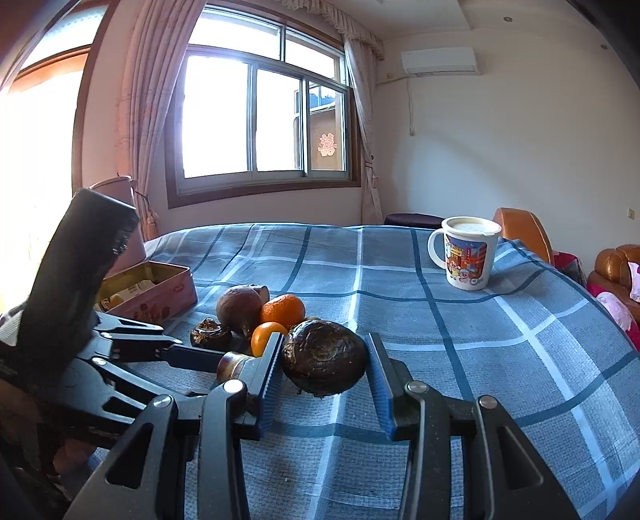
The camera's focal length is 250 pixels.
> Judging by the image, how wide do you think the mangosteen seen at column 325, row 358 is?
about 36 millimetres
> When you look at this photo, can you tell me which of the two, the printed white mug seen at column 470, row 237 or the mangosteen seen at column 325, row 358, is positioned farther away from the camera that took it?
the printed white mug
